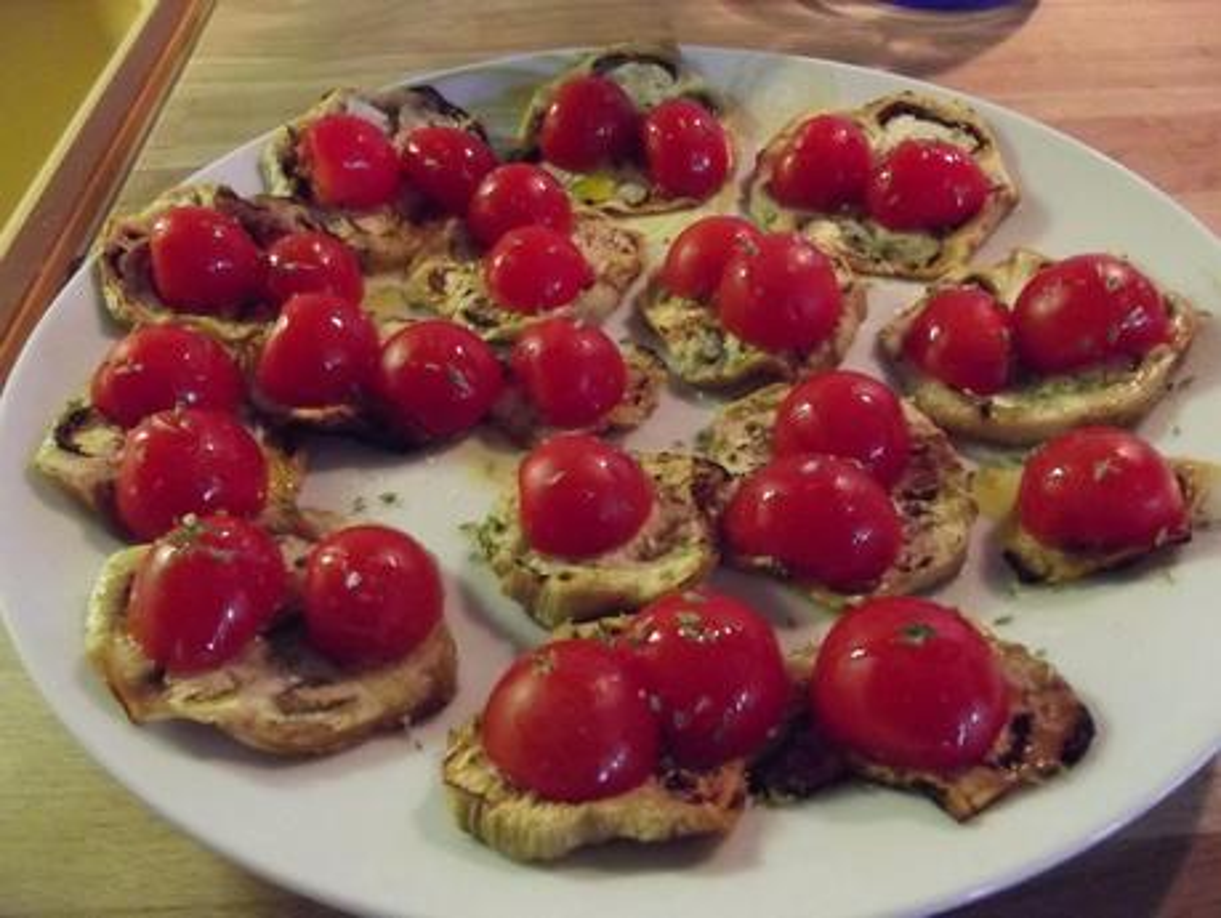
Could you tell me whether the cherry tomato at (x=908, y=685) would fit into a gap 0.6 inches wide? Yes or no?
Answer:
No
